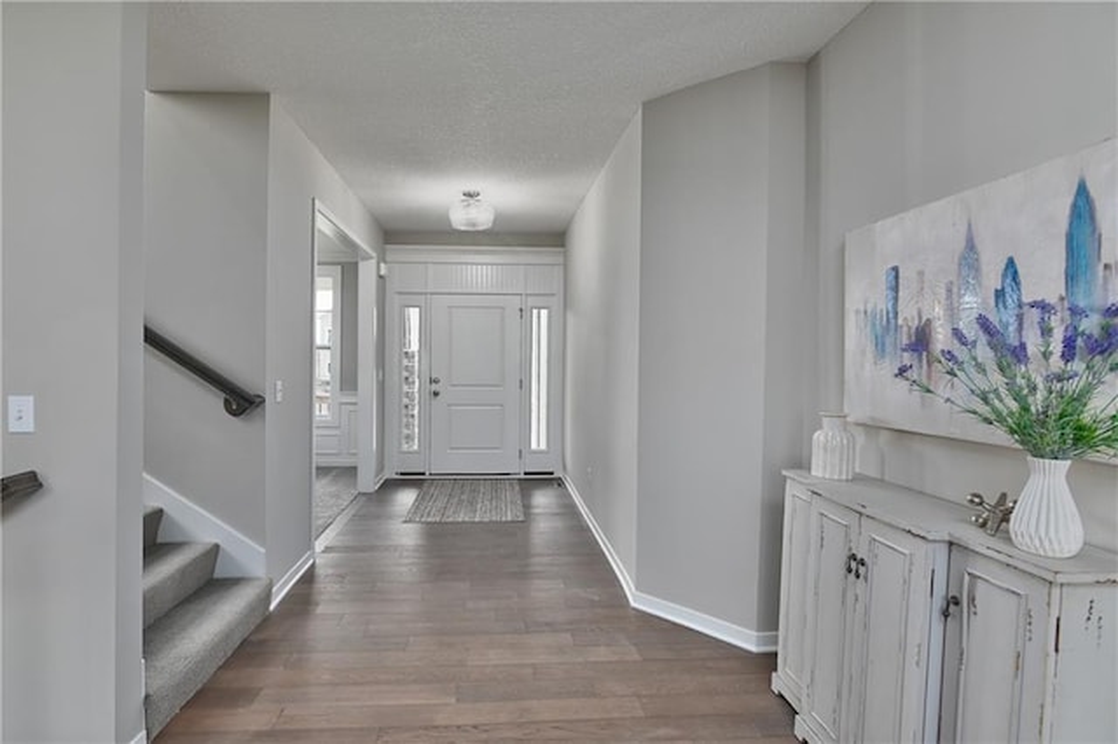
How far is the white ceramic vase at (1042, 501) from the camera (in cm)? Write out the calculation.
Edge pixels: (1046, 458), (1046, 557)
Actual size ≈ 21.4 cm
Size in pixels = 557 - 458 = 99 px
Focal length ≈ 630 px
Distance = focal length · actual size / size in pixels = 630 · 21.4 / 99 = 136.2 cm
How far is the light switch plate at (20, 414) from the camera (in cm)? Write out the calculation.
Edge pixels: (20, 394), (20, 433)
Actual size ≈ 11.7 cm
Size in pixels = 433 - 394 = 39 px
Distance = focal length · actual size / size in pixels = 630 · 11.7 / 39 = 189.0 cm
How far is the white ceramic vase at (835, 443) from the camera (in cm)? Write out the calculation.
Edge pixels: (832, 413), (832, 479)
Actual size ≈ 23.8 cm
Size in pixels = 479 - 413 = 66 px
Distance = focal length · actual size / size in pixels = 630 · 23.8 / 66 = 227.2 cm
